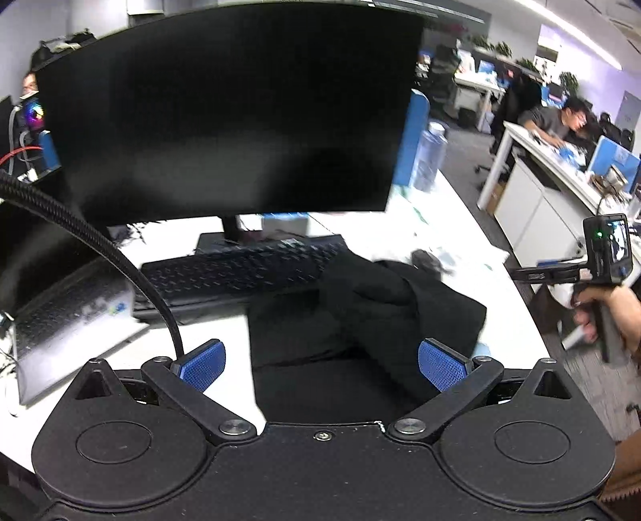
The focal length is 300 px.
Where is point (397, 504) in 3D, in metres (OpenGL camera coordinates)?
(0.012, -0.041, -0.038)

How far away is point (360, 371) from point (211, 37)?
1.714ft

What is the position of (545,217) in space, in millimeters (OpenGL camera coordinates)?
(1405, 313, -1506)

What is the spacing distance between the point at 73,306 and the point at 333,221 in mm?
622

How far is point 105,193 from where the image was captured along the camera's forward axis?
0.425 m

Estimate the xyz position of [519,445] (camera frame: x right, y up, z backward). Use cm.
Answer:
(4.2, -3.9, -4.6)

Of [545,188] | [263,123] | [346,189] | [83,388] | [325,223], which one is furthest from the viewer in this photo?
[545,188]

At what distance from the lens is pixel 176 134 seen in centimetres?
38.1

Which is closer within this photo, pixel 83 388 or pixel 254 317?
pixel 83 388

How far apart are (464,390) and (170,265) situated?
57.4 cm

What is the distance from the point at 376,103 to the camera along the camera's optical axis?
391 mm

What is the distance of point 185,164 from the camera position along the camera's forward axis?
1.390ft

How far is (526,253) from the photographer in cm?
173.2

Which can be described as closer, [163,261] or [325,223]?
[163,261]

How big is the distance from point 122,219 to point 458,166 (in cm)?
311.0

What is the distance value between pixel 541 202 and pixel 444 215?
1.371 m

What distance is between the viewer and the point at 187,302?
1.573 feet

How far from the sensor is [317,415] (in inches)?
15.05

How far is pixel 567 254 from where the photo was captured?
1.303 metres

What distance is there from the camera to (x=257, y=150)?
1.404ft

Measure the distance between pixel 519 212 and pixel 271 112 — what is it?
2057mm

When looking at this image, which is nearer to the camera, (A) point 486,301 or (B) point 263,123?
(B) point 263,123

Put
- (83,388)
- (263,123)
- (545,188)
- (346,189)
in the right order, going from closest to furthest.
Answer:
(83,388), (263,123), (346,189), (545,188)
